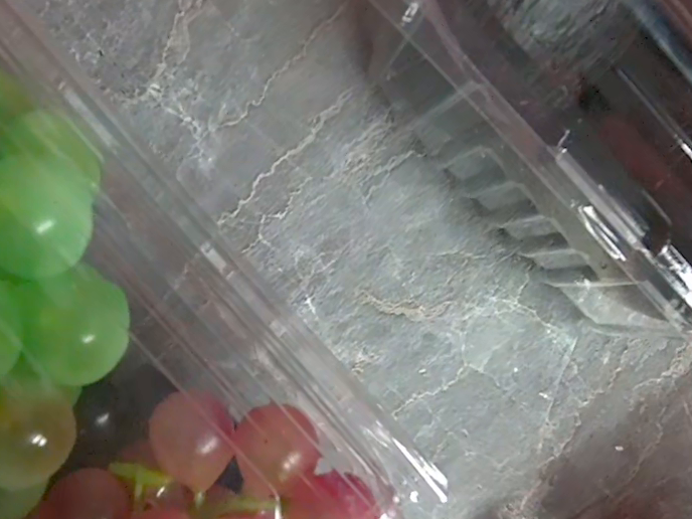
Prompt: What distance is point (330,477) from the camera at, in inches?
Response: 5.3 inches

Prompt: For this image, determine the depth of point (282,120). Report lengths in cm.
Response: 20.5 centimetres

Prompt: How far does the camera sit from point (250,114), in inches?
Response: 8.0 inches

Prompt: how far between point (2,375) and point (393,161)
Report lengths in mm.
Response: 142 millimetres

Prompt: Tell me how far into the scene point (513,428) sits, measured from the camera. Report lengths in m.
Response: 0.218 metres

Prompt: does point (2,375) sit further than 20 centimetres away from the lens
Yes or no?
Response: no

